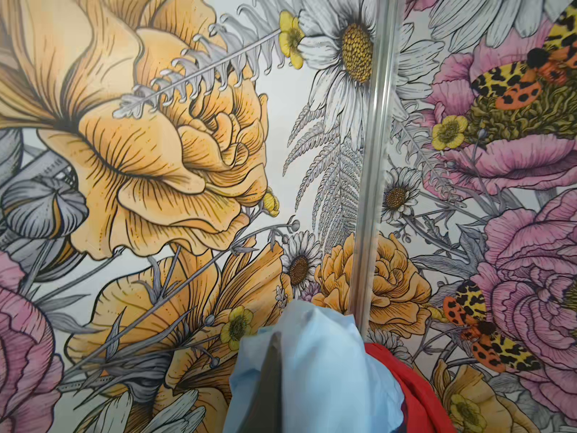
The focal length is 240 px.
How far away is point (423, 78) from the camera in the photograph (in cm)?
47.9

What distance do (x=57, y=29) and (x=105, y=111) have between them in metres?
0.06

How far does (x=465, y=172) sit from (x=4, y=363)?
0.64 meters

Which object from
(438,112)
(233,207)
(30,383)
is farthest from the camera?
(438,112)

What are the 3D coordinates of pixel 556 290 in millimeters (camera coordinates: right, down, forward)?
(422, 109, 388)

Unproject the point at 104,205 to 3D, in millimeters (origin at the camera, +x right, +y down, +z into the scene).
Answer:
(-178, -10, 232)

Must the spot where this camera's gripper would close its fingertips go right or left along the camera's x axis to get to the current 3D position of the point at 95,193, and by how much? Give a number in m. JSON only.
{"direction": "left", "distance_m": 0.180}

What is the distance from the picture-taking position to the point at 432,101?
0.47 metres

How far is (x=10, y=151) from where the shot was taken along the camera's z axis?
0.18m

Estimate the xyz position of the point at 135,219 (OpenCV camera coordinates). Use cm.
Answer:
(-16.0, 0.3, 25.4)

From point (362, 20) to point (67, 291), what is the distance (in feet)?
1.97

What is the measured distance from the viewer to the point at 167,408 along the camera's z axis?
0.31 m

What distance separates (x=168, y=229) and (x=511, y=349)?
590 mm

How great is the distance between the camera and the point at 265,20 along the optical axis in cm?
32.2

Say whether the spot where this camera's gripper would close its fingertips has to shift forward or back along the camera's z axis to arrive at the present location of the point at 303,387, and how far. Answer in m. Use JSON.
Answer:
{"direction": "back", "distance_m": 0.027}

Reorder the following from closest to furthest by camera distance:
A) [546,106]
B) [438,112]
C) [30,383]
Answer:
[30,383], [546,106], [438,112]

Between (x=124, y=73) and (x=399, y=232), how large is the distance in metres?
0.54

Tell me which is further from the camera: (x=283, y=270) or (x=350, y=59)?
(x=350, y=59)

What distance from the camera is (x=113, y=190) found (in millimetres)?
236

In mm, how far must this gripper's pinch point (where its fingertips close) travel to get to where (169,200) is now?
233

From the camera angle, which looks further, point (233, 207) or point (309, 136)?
point (309, 136)

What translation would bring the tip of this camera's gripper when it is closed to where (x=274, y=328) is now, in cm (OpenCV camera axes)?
(-0.4, -0.7, 0.2)

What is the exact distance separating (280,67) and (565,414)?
676 millimetres

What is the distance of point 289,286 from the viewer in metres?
0.45

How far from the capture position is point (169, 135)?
10.36 inches

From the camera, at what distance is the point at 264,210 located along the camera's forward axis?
377mm

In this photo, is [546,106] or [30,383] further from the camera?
[546,106]
